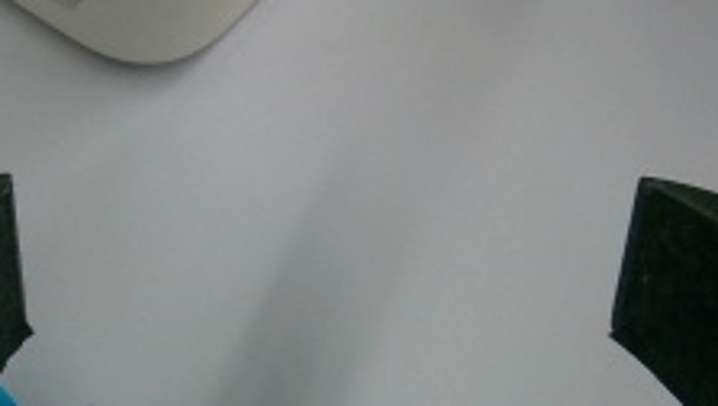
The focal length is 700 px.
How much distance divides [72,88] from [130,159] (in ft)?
0.101

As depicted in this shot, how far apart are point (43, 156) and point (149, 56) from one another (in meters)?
0.044

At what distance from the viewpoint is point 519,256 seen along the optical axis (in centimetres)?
23.5

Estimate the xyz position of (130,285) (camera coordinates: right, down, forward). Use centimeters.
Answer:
(-6.3, 2.3, 18.8)

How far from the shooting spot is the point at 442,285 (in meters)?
0.221

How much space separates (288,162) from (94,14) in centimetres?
7.4

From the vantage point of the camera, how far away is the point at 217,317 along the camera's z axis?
193 millimetres

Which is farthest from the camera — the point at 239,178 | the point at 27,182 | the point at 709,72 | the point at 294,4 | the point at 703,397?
the point at 709,72

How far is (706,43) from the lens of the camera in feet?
1.037

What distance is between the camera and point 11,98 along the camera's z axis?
0.658 feet

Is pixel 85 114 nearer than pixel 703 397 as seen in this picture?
No

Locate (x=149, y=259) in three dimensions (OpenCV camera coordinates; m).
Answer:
(-0.060, 0.016, 0.194)

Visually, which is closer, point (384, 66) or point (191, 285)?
point (191, 285)

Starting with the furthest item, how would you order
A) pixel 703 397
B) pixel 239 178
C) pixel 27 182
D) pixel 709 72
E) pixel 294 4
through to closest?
pixel 709 72
pixel 294 4
pixel 239 178
pixel 27 182
pixel 703 397

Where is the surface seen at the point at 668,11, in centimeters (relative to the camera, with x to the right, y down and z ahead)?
(13.2, -8.3, 31.8)

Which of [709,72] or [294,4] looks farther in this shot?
[709,72]

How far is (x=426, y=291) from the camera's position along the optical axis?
0.218m

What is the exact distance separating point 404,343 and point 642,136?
133 mm

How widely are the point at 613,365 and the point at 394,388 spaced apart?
2.85 inches

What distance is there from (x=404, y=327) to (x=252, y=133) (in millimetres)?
76

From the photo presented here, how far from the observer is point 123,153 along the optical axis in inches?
8.06

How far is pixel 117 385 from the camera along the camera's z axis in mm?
176

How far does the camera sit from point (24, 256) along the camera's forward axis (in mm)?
182
